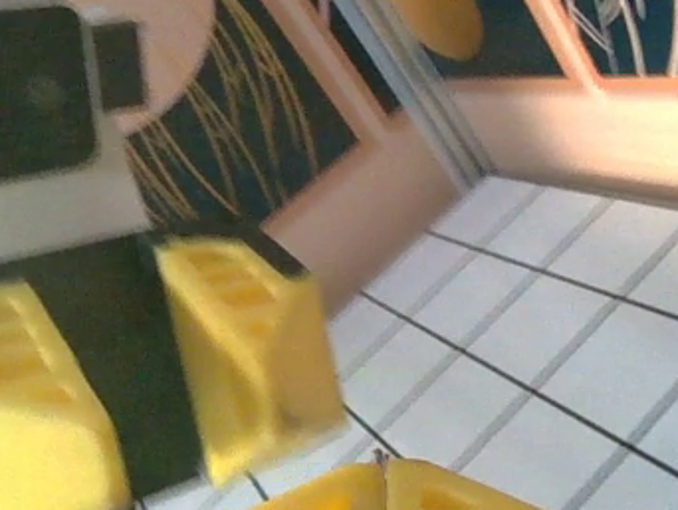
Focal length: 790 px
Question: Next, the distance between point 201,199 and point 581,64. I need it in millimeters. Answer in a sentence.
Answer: The distance separating point 201,199 and point 581,64 is roughly 407 millimetres.

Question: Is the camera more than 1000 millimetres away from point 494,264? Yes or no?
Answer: No

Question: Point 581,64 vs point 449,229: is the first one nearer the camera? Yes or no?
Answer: Yes

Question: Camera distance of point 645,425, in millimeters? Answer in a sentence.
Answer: In this image, the depth of point 645,425 is roughly 489 millimetres.

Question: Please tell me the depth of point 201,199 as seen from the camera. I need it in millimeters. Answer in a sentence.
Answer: As far as I can tell, point 201,199 is 827 millimetres from the camera.

